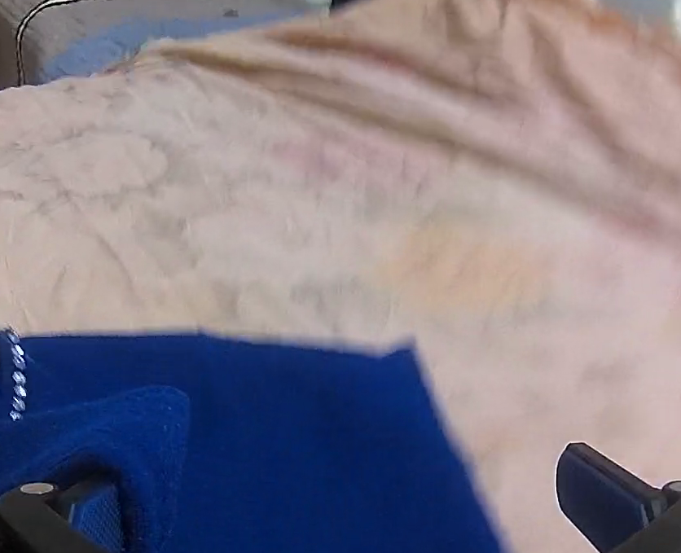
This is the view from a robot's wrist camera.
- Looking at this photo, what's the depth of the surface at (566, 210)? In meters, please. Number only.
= 0.464
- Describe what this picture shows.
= A blue piece of fabric lies on a rumpled, pale pinkish cloth with faded patches of colour, with dark gripper fingers at the bottom corners.
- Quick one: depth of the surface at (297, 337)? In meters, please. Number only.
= 0.301
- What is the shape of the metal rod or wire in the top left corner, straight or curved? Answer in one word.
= Curved
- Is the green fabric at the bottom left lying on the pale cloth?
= Yes, but that fabric is blue, not green.
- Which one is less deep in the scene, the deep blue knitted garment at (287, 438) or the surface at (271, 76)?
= deep blue knitted garment at (287, 438)
